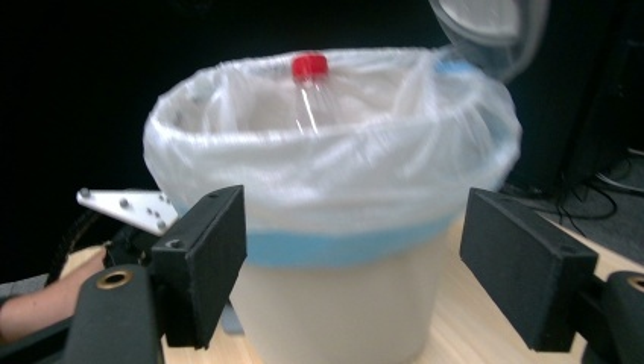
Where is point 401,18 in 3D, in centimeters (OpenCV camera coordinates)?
(26.2, -53.2, 107.3)

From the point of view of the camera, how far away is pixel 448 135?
164 millimetres

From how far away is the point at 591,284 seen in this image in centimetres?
6.6

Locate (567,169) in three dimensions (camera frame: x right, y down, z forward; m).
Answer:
(1.101, -0.056, 1.468)

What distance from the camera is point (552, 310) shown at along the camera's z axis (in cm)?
6.8

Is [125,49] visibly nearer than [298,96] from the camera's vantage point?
No

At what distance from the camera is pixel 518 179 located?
1.64m

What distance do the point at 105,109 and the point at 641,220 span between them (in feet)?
6.80

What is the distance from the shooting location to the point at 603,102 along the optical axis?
4.380ft

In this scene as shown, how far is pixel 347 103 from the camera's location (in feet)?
0.95

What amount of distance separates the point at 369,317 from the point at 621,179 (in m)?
2.04

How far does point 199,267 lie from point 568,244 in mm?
76

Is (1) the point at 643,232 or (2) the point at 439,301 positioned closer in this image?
(2) the point at 439,301

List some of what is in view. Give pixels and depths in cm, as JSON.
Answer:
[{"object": "bin", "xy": [342, 311], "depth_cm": 23.2}, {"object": "bottle", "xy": [309, 97], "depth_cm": 28.1}]

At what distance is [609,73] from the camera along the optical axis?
1.25m

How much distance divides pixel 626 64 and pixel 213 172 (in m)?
1.71

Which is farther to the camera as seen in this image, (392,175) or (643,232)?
(643,232)

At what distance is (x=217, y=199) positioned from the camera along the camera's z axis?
0.09 metres
